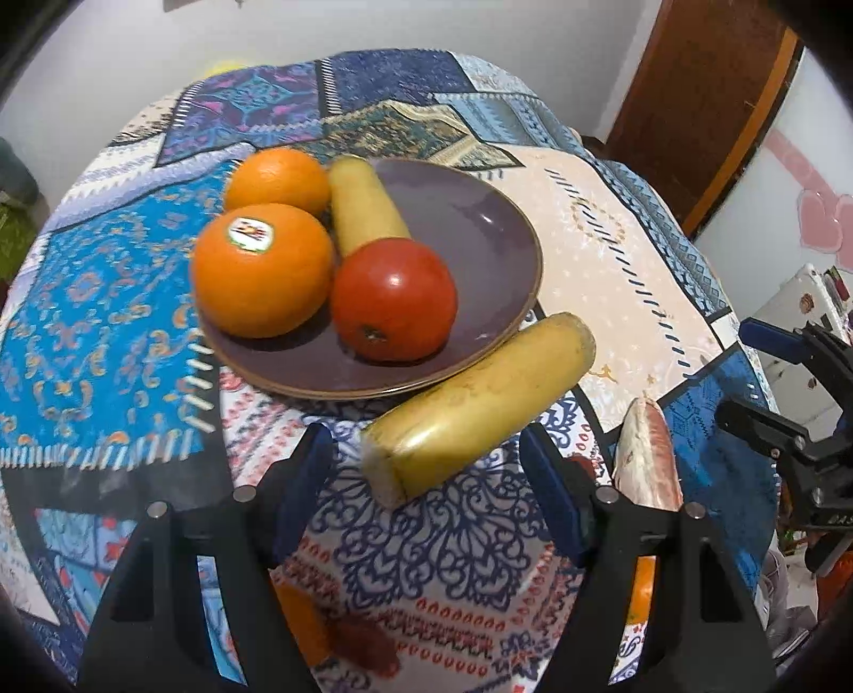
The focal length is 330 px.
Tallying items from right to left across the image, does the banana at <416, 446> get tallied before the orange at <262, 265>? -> yes
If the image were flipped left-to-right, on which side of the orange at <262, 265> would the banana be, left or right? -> left
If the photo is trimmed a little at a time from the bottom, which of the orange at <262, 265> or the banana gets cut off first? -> the banana
